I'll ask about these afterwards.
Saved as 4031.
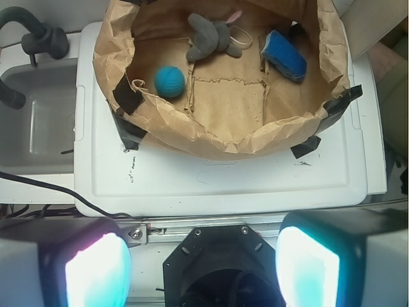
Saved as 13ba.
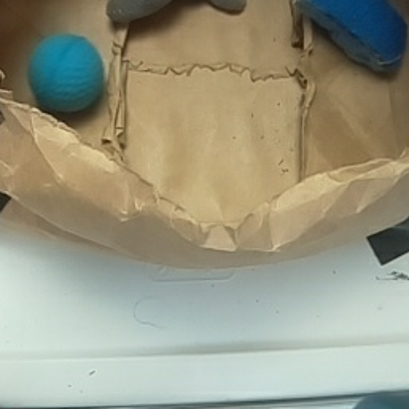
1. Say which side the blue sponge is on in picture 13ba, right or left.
Right.
